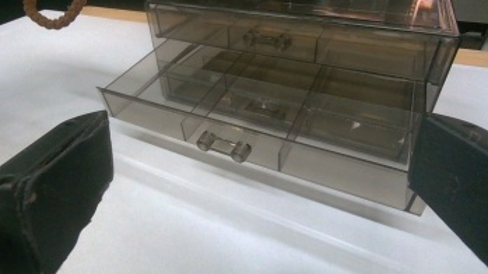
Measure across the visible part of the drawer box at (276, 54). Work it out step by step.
Actual size ≈ 23.3 cm
Endpoints: (148, 18), (435, 100)
Apparent size = sqrt((435 - 148)^2 + (100 - 18)^2) = 298 px
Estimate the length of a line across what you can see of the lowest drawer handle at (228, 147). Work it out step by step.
Actual size ≈ 3.4 cm
Endpoints: (199, 138), (248, 154)
Apparent size = sqrt((248 - 199)^2 + (154 - 138)^2) = 52 px
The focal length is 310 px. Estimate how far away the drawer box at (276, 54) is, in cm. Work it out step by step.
Depth = focal length * actual size / apparent size = 310 * 23.3 / 298 = 24.2 cm
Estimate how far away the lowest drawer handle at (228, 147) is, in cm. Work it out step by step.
Depth = focal length * actual size / apparent size = 310 * 3.4 / 52 = 20.3 cm
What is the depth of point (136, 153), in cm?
25.9
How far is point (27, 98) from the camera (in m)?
0.344
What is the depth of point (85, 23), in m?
0.547
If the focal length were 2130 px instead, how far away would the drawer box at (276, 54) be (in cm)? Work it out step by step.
Depth = focal length * actual size / apparent size = 2130 * 23.3 / 298 = 166.5 cm
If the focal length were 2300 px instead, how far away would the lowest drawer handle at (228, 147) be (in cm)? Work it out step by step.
Depth = focal length * actual size / apparent size = 2300 * 3.4 / 52 = 150.4 cm
